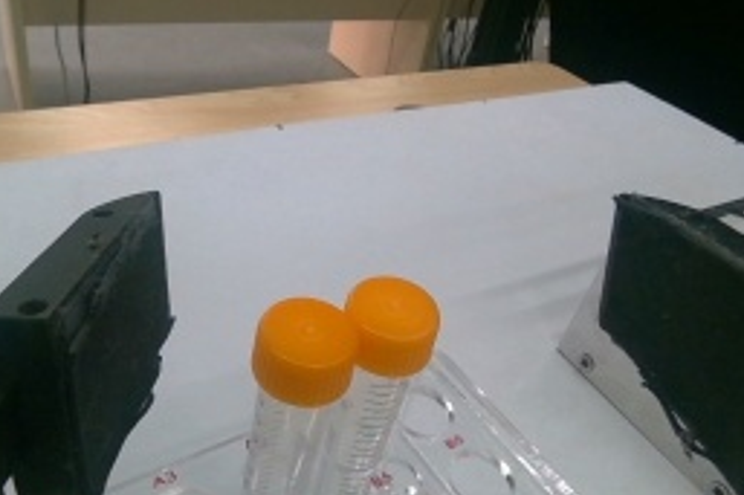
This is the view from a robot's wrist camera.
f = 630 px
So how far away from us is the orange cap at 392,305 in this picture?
Looks like 13.5 cm.
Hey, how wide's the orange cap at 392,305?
1.8 cm wide.
